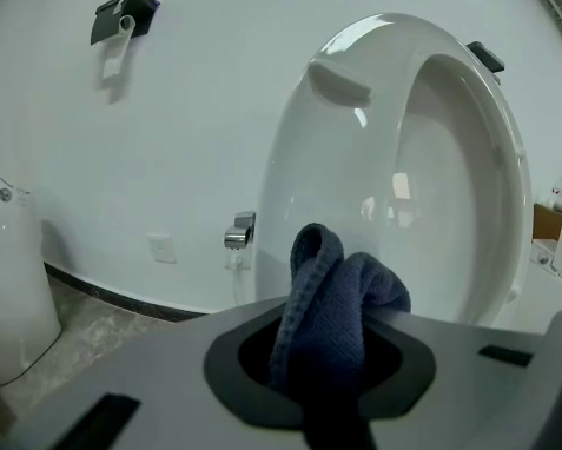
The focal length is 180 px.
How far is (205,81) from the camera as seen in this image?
0.351 meters

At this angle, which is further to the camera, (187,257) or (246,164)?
(187,257)

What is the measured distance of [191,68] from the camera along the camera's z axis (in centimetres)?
33.8

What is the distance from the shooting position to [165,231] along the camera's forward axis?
504 millimetres

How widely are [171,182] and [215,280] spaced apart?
0.321 metres

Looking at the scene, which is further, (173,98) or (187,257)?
(187,257)

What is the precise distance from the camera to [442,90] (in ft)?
0.350

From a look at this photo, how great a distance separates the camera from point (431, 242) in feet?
0.483

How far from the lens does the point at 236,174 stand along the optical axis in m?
0.435

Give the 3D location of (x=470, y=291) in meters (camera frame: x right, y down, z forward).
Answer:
(0.248, 0.099, 0.152)

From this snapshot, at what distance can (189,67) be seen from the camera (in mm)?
336

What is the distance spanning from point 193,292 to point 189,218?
27.0cm

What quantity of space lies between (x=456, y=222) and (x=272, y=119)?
1.345 feet

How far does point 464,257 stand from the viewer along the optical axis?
14.6 cm

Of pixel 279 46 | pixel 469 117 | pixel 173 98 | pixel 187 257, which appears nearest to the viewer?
pixel 469 117

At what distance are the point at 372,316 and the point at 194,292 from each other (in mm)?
638

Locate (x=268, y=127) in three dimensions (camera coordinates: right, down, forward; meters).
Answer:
(-0.037, -0.229, 0.390)
